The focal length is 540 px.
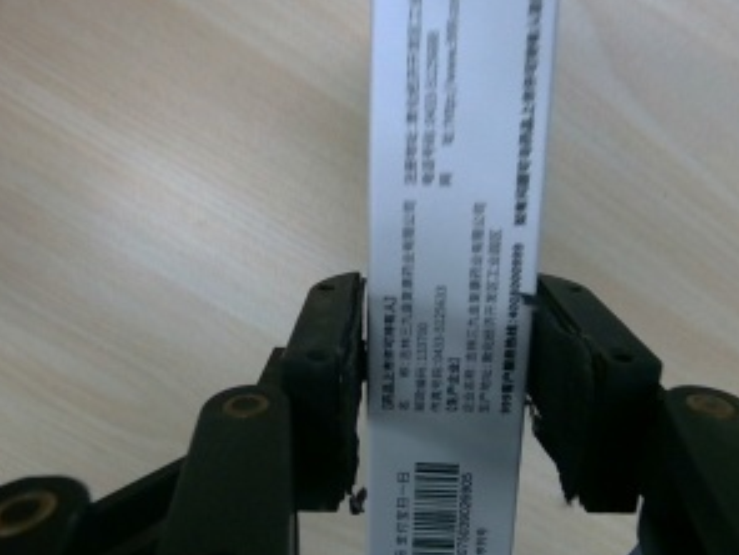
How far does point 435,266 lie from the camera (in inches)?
3.09

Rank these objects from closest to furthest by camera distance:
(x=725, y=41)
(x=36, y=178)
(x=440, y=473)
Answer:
1. (x=440, y=473)
2. (x=725, y=41)
3. (x=36, y=178)

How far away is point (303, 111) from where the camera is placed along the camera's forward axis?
17.5 centimetres

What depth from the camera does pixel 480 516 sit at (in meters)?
0.090

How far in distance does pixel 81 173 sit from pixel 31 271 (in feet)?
0.130

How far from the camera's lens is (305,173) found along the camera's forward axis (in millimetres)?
180

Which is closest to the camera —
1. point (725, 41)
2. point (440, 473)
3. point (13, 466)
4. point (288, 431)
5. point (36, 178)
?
point (288, 431)

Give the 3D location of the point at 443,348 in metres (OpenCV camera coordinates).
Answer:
(0.011, 0.011, 0.082)

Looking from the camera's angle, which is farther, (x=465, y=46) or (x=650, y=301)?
(x=650, y=301)

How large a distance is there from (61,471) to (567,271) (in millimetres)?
202

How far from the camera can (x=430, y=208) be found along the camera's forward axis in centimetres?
7.6

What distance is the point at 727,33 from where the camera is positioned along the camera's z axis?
163 mm

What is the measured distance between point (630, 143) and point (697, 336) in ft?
0.238

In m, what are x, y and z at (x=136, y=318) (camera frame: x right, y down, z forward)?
(-0.082, 0.015, 0.195)

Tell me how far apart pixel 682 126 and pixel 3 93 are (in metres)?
0.218

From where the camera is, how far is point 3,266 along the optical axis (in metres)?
0.192

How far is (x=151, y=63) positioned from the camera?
174 mm

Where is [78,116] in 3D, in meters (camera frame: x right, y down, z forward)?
(-0.094, -0.052, 0.179)

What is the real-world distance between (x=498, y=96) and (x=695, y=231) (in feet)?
0.464

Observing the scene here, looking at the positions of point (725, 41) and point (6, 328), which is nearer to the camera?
point (725, 41)

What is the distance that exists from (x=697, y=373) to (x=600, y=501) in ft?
0.462

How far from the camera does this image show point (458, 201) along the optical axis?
0.075 metres

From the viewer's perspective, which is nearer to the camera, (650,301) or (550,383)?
(550,383)
